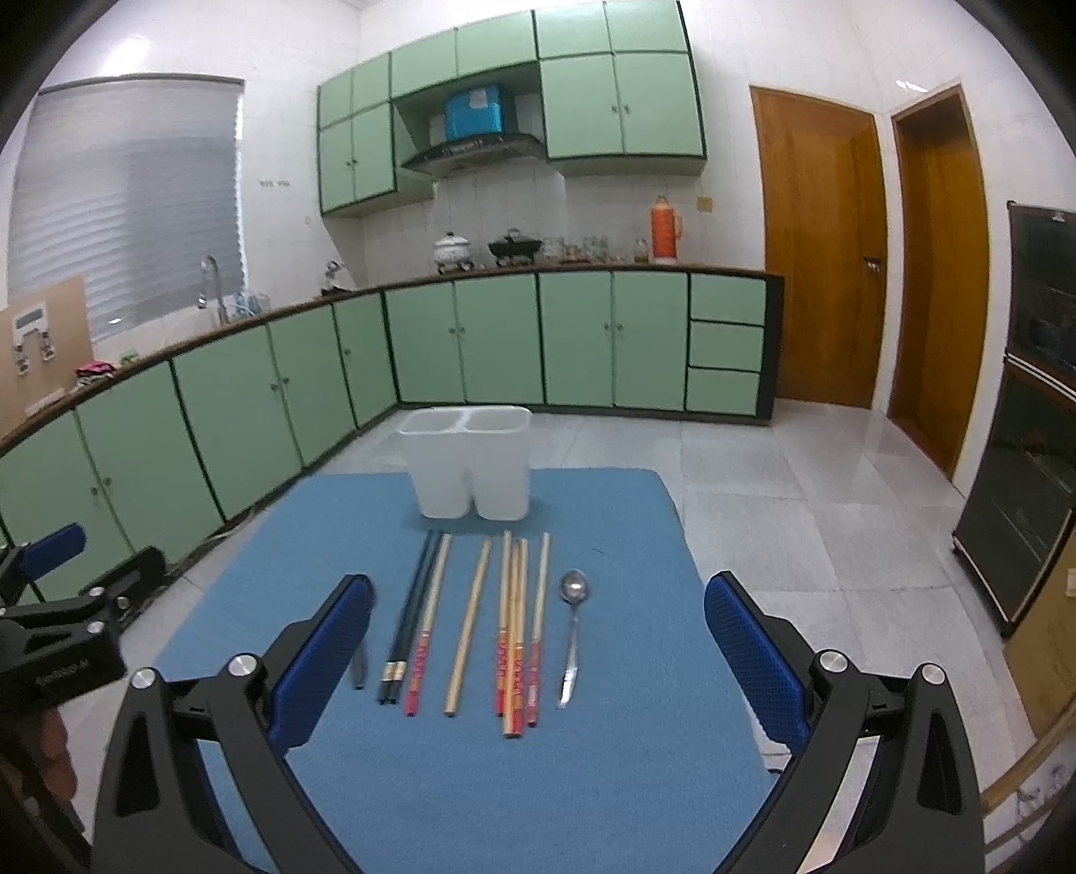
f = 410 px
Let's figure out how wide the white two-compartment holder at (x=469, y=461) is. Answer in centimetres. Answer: 14.4 centimetres.
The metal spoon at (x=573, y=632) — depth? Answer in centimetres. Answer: 33.5 centimetres.
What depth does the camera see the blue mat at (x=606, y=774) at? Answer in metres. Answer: 0.216 metres.
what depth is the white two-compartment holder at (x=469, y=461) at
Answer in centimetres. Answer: 46.0 centimetres.
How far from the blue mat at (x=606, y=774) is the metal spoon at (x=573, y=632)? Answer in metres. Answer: 0.135 metres.
